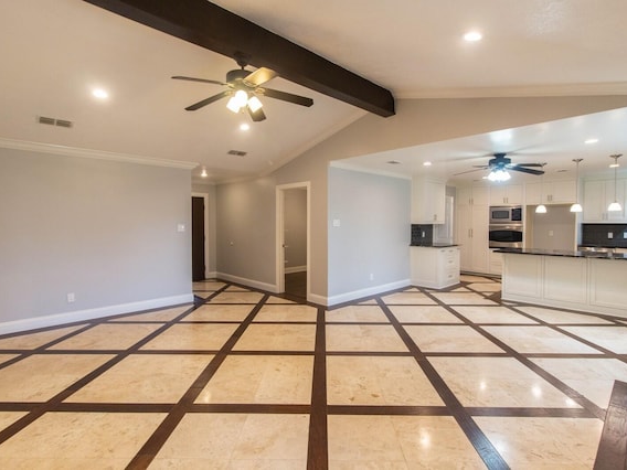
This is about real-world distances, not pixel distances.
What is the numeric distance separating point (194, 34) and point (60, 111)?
7.93ft

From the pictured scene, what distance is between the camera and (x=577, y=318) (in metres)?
4.60

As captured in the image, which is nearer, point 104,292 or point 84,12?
point 84,12

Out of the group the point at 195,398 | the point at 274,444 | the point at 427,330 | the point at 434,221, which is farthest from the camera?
the point at 434,221

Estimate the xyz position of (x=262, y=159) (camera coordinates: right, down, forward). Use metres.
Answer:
(-0.93, -1.38, 5.79)

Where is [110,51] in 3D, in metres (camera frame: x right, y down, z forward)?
(-1.76, -1.60, 2.77)

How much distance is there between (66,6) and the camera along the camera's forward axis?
7.39ft

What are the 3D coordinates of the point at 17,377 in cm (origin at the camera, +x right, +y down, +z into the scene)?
(-273, 132, 293)

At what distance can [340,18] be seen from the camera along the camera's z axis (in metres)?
2.27

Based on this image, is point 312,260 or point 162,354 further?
point 312,260

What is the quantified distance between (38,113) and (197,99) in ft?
5.72

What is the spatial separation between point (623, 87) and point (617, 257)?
10.0 feet

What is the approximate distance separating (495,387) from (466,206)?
6.41 m

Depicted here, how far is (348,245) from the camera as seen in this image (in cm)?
558

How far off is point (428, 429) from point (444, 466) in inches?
12.7

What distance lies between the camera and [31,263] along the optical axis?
4.22m

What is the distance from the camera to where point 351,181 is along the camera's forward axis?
559 centimetres

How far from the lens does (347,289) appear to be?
5591 millimetres

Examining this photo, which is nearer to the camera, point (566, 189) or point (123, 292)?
point (123, 292)

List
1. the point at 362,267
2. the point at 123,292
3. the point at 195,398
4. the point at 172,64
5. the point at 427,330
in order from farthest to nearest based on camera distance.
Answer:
the point at 362,267, the point at 123,292, the point at 427,330, the point at 172,64, the point at 195,398

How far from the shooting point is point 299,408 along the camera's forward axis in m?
2.43

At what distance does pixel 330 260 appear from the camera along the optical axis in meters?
5.29

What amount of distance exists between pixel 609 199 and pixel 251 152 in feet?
23.8
